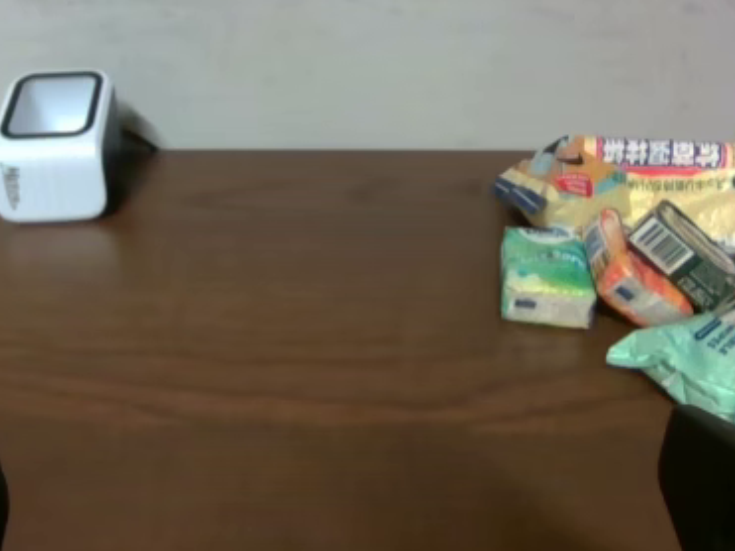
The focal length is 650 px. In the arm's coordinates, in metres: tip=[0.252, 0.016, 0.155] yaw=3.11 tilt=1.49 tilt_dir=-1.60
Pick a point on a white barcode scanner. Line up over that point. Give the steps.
White barcode scanner: at (54, 137)
Where the gripper would land: below the image
Offset right in the image ≈ -0.199 m
Offset up in the image ≈ 0.389 m
Image right, in the arm's axes = (cos(yaw), sin(yaw)) = (cos(3.11), sin(3.11)) = (-1.000, 0.032)
Image up, in the arm's axes = (-sin(yaw), cos(yaw)) = (-0.032, -1.000)
Move = offset right × image right + offset up × image up = -0.199 × (-1.000, 0.032) + 0.389 × (-0.032, -1.000) = (0.187, -0.395) m
Target = tip + move = (0.252, 0.016) + (0.187, -0.395) = (0.439, -0.379) m
Distance to move = √(0.187² + (-0.395)²) = 0.437 m
Lined up already (within 0.02 m)? 0.437 ≥ 0.02, so no
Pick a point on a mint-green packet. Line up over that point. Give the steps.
Mint-green packet: at (547, 280)
Where the gripper would land: below the image
Offset right in the image ≈ 0.135 m
Offset up in the image ≈ 0.259 m
Image right, in the arm's axes = (cos(yaw), sin(yaw)) = (cos(3.11), sin(3.11)) = (-1.000, 0.032)
Image up, in the arm's axes = (-sin(yaw), cos(yaw)) = (-0.032, -1.000)
Move = offset right × image right + offset up × image up = 0.135 × (-1.000, 0.032) + 0.259 × (-0.032, -1.000) = (-0.143, -0.255) m
Target = tip + move = (0.252, 0.016) + (-0.143, -0.255) = (0.109, -0.239) m
Distance to move = √((-0.143)² + (-0.255)²) = 0.292 m
Lined up already (within 0.02 m)? 0.292 ≥ 0.02, so no
